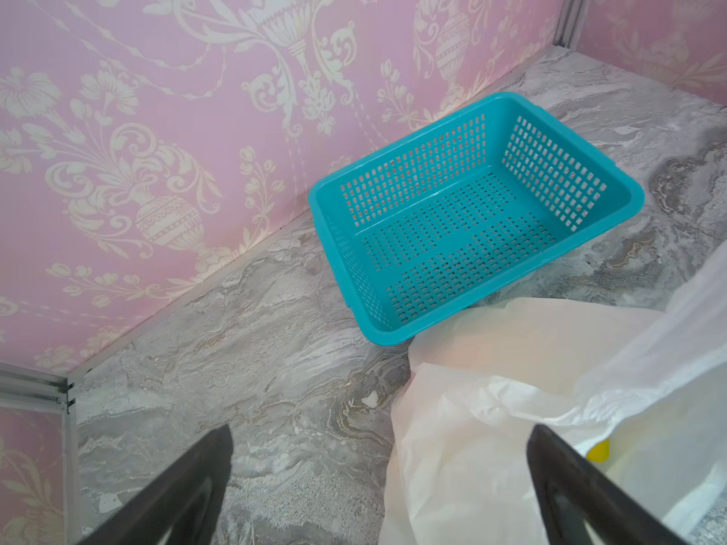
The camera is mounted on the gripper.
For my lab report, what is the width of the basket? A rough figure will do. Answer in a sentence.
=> The basket is roughly 37 centimeters across.
